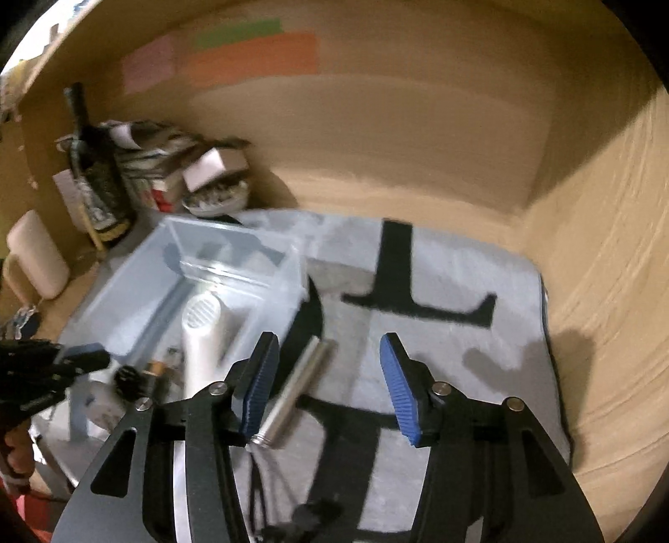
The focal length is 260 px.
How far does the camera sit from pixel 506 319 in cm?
23.3

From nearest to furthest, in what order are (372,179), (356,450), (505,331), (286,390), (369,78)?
1. (356,450)
2. (286,390)
3. (505,331)
4. (369,78)
5. (372,179)

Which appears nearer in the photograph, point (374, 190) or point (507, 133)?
point (507, 133)

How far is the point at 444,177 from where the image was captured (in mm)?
315

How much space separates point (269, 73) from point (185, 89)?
153 millimetres

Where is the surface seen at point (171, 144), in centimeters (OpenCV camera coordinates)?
(-22.9, -19.5, 29.0)

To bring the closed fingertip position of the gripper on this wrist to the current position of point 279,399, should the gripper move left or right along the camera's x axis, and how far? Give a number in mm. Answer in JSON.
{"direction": "left", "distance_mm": 40}

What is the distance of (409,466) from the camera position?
14.8 centimetres

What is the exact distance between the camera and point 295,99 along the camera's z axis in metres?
0.28

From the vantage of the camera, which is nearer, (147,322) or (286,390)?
(286,390)

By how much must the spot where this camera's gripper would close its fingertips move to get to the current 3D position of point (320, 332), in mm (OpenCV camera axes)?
(-8, 15, 107)

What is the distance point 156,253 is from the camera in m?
0.23

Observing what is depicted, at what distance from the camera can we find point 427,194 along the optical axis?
34.0 cm

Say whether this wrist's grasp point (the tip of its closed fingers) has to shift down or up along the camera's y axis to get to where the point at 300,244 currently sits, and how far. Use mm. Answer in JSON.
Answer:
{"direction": "up", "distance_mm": 63}

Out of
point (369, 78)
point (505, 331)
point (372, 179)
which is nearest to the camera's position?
point (505, 331)

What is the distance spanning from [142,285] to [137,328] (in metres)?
0.05

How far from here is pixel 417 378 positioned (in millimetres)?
82

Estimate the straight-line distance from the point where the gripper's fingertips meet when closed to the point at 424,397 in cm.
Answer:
6.5

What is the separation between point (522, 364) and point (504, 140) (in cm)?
27.7

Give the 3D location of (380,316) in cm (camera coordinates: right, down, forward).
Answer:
(5.1, 3.8, 24.8)

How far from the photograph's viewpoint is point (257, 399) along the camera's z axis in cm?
7.8

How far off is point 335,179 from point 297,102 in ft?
0.42

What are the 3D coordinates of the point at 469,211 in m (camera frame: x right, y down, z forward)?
(0.212, -0.099, 0.336)

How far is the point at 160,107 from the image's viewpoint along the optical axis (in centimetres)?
30.7

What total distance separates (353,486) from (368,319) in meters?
0.15

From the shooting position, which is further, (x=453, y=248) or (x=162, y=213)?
(x=162, y=213)

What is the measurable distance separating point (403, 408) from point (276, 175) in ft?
1.24
